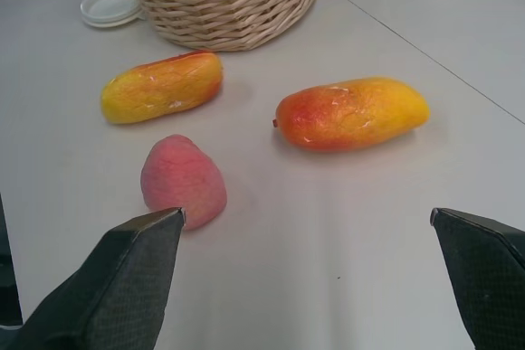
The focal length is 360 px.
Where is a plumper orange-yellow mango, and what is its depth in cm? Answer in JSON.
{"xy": [351, 112], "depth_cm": 25.3}
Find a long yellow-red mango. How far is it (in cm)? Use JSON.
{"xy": [163, 88], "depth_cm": 29.8}
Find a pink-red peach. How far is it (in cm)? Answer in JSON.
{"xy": [184, 180], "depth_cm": 23.6}
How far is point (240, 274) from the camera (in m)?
0.242
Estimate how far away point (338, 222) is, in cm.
25.5
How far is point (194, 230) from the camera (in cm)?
26.4
